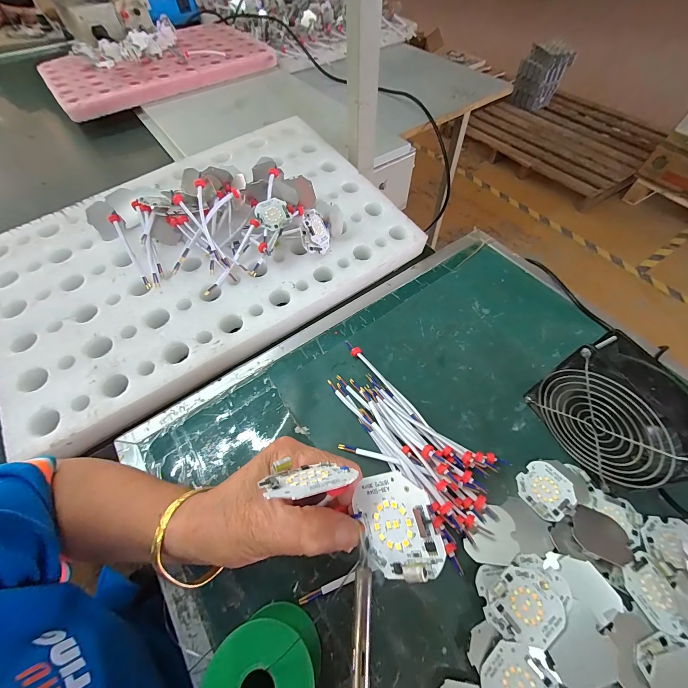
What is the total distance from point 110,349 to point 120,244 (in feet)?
0.576

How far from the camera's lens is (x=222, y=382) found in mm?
379

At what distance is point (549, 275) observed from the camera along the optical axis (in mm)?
468

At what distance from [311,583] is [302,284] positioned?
1.066 ft

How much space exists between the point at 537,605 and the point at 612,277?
1.725m

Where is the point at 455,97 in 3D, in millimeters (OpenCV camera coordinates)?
(308, -680, 836)

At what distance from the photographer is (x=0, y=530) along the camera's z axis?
8.10 inches

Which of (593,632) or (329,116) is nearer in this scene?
(593,632)

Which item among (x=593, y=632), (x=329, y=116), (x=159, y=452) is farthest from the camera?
(x=329, y=116)

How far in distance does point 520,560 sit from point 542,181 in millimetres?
2218

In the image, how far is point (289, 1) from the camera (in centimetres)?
118.7

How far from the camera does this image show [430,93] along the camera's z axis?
108.5 cm

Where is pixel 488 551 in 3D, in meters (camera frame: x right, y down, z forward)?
(0.130, 0.186, 0.276)

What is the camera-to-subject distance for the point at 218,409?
1.179 feet

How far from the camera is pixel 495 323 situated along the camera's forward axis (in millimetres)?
420

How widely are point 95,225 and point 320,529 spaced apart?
52.7 cm

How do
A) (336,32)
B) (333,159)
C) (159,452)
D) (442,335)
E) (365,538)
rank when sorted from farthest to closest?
(336,32) > (333,159) > (442,335) > (159,452) > (365,538)

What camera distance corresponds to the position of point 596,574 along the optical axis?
0.255 m

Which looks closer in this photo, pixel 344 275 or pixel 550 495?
pixel 550 495

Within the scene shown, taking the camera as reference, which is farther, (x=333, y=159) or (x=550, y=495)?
(x=333, y=159)

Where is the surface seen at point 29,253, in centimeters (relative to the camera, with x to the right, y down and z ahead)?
(-44.1, -12.7, 43.9)

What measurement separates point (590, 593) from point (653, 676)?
0.165 ft

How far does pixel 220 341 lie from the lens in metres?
0.373
